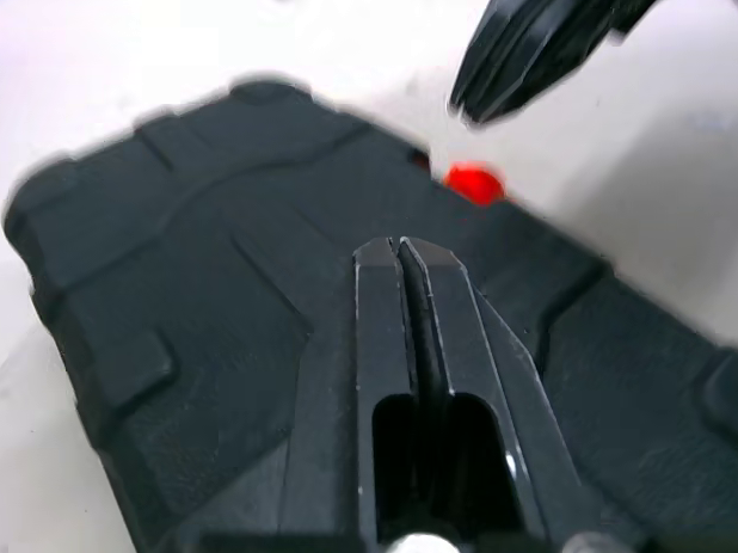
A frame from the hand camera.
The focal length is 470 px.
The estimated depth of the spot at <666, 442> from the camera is 4 inches.
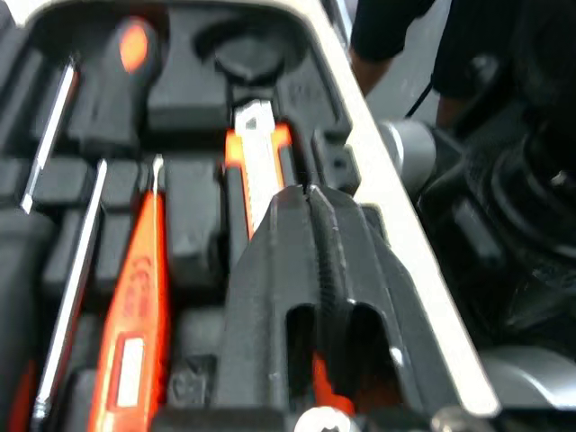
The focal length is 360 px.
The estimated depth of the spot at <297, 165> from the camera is 5 inches.
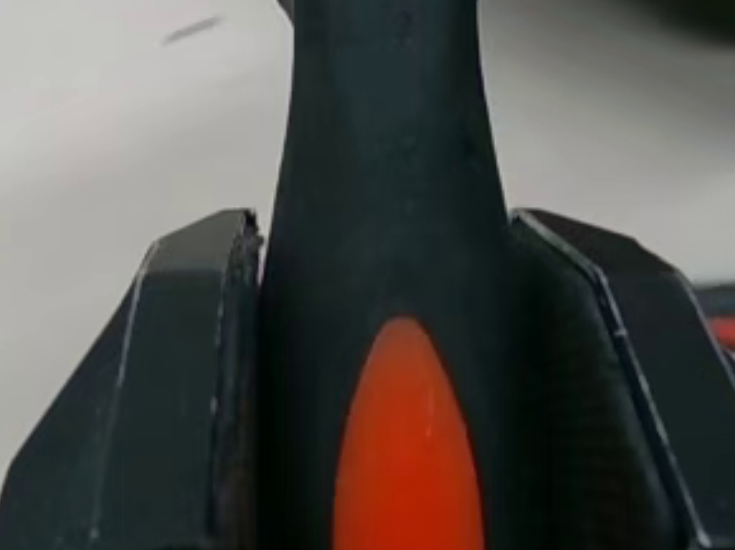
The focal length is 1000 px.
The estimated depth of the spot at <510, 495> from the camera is 3 inches.
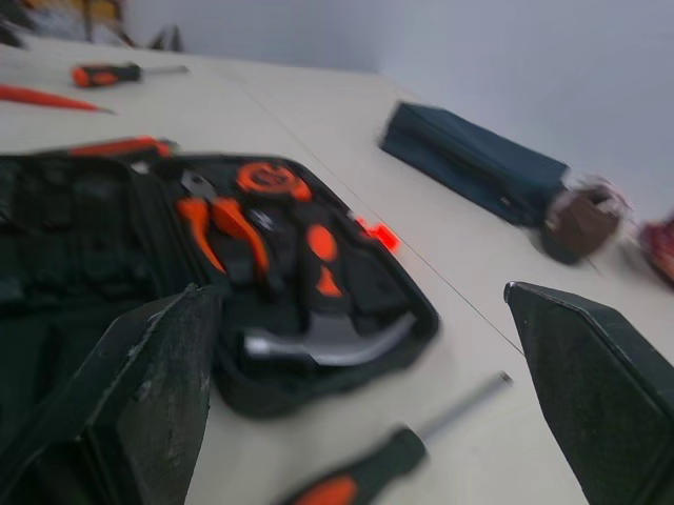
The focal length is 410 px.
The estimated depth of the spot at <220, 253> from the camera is 11 inches.
